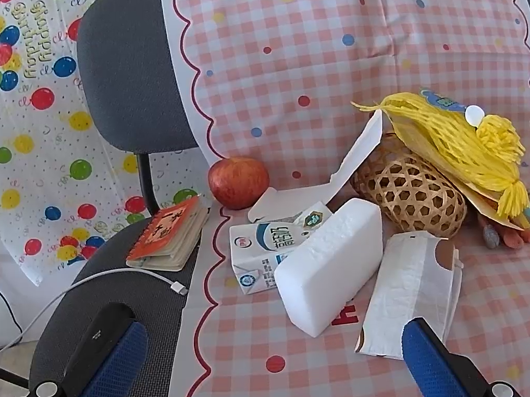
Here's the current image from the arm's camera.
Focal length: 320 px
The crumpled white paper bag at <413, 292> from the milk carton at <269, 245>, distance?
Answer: 13.6 cm
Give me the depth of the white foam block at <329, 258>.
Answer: 22.3 cm
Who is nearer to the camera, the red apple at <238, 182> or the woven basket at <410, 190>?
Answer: the woven basket
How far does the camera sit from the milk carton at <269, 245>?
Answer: 30.0 cm
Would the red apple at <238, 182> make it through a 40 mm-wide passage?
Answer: no
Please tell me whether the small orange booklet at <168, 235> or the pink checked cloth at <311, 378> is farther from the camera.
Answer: the small orange booklet
